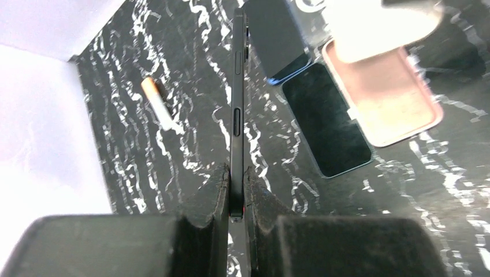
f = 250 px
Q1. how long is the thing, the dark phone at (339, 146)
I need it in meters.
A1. About 0.144 meters.

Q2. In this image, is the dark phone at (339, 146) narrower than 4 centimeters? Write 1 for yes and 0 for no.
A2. 0

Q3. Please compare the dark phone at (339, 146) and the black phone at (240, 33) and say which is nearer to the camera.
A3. The black phone.

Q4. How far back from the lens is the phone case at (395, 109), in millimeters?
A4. About 288 millimeters.

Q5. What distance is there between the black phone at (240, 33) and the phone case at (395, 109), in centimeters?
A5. About 23.0 centimeters.

